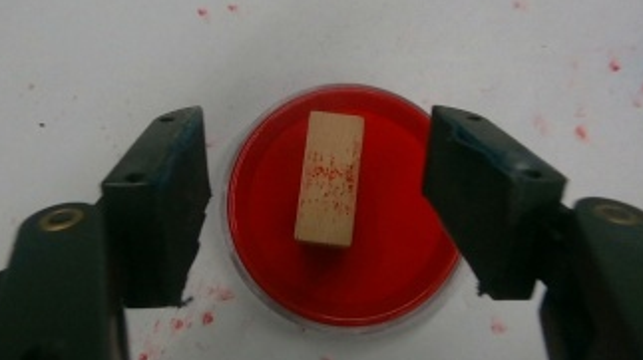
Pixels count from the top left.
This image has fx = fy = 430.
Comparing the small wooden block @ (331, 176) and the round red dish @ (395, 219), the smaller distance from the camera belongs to the small wooden block.
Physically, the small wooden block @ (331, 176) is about 0.03 metres in length.
